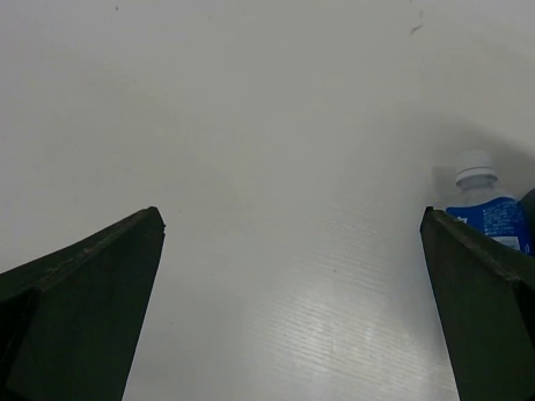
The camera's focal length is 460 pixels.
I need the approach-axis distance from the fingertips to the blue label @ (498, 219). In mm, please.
approximately 98mm
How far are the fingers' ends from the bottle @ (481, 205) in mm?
approximately 239mm
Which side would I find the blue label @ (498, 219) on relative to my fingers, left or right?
right
